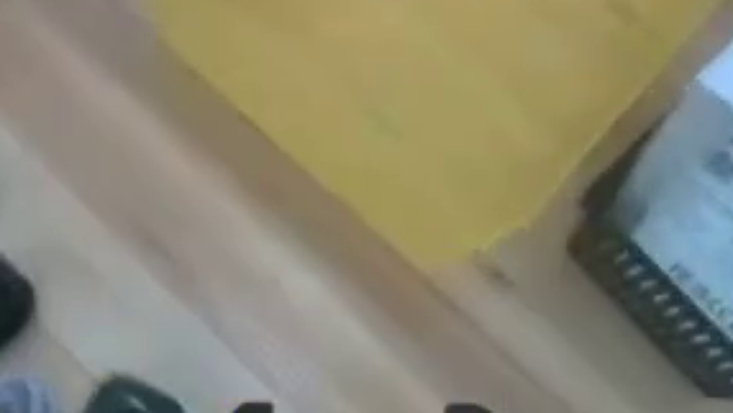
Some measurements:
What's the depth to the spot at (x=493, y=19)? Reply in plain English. Roughly 16.2 inches.
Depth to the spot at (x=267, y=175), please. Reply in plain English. I'd say 13.8 inches.
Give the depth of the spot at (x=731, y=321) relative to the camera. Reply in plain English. It's roughly 13.9 inches from the lens.
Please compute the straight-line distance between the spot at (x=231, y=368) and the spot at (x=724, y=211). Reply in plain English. roughly 8.7 inches
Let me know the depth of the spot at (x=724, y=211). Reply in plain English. It's 14.7 inches away.
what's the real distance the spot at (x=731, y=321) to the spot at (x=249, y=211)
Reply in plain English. Best guess: 8.0 inches.
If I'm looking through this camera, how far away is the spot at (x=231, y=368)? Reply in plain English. Looks like 12.4 inches.
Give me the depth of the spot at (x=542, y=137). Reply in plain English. About 15.4 inches.
